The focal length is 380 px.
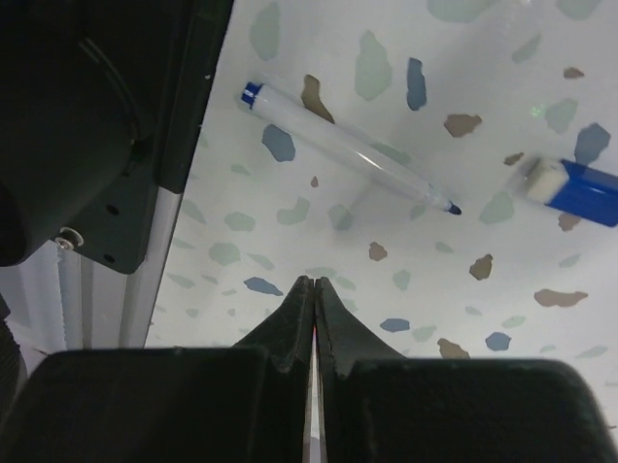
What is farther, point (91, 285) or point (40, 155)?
point (91, 285)

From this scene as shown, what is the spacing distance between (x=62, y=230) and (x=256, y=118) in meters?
0.133

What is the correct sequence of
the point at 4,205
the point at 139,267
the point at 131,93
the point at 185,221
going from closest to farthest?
the point at 4,205
the point at 131,93
the point at 185,221
the point at 139,267

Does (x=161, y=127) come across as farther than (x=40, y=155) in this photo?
Yes

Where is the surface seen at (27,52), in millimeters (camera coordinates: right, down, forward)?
(-74, -47, 102)

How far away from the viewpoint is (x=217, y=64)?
0.432 ft

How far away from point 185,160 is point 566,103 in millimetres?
138

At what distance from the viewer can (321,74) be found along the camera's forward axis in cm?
12.5

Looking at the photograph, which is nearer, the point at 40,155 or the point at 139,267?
the point at 40,155

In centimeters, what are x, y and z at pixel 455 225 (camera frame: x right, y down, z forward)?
(5.8, -0.2, 15.0)

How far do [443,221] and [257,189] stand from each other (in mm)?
78

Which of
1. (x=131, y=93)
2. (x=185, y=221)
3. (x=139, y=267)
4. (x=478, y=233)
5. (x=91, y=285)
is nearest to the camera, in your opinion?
(x=131, y=93)

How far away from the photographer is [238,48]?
12.6cm

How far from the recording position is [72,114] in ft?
0.360

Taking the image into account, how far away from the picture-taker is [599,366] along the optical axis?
183mm

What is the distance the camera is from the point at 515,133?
0.121 meters

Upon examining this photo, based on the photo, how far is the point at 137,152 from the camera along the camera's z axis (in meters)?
0.152

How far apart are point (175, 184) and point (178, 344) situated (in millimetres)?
154

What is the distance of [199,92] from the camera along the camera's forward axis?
138mm

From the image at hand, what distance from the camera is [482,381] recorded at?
0.031 meters

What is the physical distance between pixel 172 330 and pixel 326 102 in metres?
0.205

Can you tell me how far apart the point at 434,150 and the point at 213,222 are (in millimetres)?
106

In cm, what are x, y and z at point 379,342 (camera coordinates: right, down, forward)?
(1.5, 2.4, 8.2)
